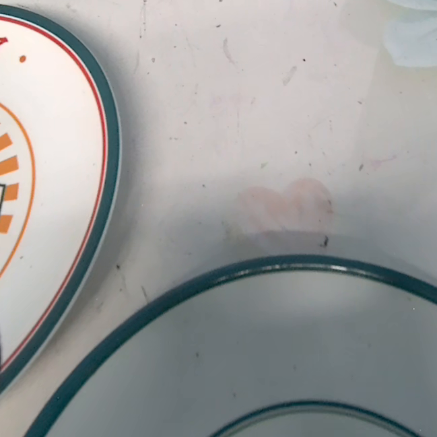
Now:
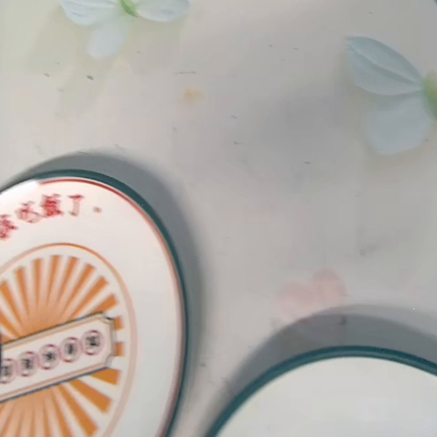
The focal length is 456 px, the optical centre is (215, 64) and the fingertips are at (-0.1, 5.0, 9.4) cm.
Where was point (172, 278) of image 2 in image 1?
[102, 150]
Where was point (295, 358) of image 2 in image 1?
[251, 264]
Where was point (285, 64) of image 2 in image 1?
out of view
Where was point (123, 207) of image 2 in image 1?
[58, 59]
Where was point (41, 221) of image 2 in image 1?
out of view
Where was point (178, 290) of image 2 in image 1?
[106, 164]
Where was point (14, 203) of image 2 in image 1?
out of view
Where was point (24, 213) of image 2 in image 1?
out of view
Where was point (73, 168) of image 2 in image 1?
[8, 6]
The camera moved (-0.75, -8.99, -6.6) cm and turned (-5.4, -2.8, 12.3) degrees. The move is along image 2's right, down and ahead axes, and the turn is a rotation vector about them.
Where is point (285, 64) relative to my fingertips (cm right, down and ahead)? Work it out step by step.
Same point in image 1: out of view, so can't triangulate
Estimated depth ≈ 32.1 cm
Right of the camera = (x − centre x) × depth / focal length = (285 − 215) × 32.1 / 456 = 4.9 cm
Down from the camera = (y − centre y) × depth / focal length = (64 − 64) × 32.1 / 456 = 0.0 cm
From the fingertips = (right, down, depth) − fingertips = (4.9, 0.0, 32.1) − (-0.1, 5.0, 9.4) = (5.0, -5.0, 22.7) cm
Between the fingers? no
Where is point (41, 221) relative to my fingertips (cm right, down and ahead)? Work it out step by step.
Same point in image 1: out of view, so can't triangulate
Estimated depth ≈ 29.3 cm
Right of the camera ≈ -11.2 cm
Down from the camera ≈ 9.5 cm
From the fingertips = (right, down, depth) − fingertips = (-11.2, 9.5, 29.3) − (-0.1, 5.0, 9.4) = (-11.1, 4.5, 19.9) cm
Between the fingers? no
